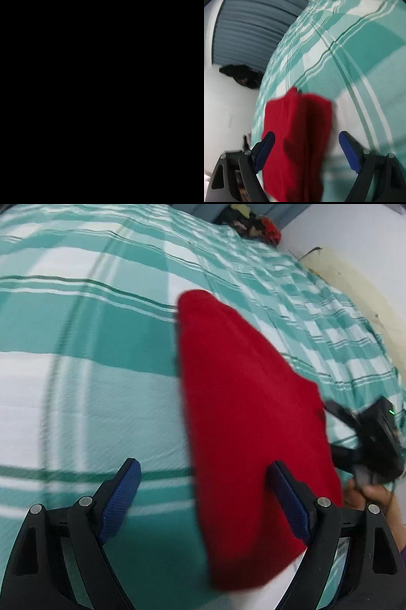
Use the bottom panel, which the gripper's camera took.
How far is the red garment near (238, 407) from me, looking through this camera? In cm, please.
The camera is 13.4 centimetres from the red garment near (238, 407).

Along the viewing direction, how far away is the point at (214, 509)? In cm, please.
I'd estimate 10.9 centimetres.

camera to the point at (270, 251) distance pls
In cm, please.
About 98.7 centimetres from the camera.

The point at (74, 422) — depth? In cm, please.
About 9.4 centimetres from the camera.

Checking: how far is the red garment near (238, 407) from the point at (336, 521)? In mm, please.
approx 97 millimetres

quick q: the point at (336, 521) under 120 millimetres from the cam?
yes

